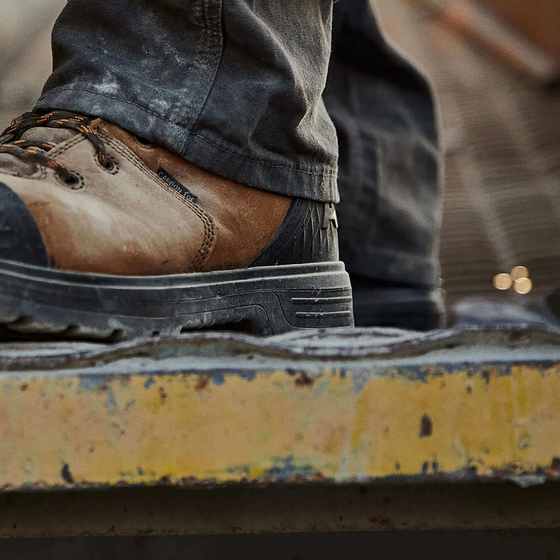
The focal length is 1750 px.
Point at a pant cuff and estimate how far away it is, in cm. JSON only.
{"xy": [196, 145], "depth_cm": 104.3}
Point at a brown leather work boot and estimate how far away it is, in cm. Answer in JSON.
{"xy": [67, 243], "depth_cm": 96.5}
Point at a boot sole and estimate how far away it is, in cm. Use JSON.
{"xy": [44, 296], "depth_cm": 94.7}
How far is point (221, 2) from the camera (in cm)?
104.8
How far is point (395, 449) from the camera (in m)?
0.85
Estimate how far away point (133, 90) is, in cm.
104.4
